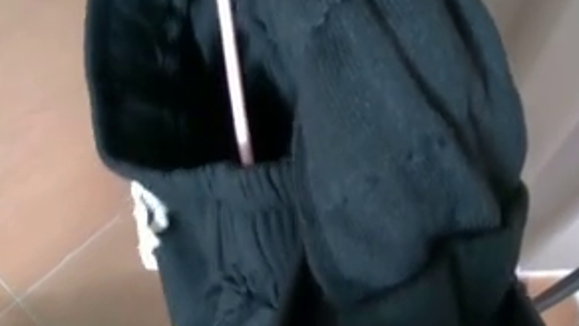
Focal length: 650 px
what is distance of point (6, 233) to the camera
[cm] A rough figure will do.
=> 133 cm
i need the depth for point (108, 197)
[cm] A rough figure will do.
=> 138 cm
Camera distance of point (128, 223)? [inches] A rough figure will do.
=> 53 in
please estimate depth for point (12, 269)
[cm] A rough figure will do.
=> 130 cm
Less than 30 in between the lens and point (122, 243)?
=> No
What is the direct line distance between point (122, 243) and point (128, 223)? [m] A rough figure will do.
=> 0.04 m
